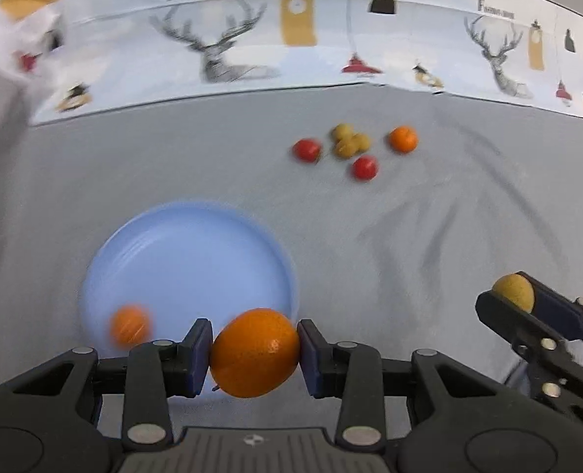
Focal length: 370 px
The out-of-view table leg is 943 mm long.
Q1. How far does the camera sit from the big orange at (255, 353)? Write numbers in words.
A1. five inches

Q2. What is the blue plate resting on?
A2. the grey cloth

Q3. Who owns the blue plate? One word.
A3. unknown

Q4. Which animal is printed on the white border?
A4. a deer with antlers

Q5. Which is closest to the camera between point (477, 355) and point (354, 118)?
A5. point (477, 355)

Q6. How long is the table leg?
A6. 943 mm

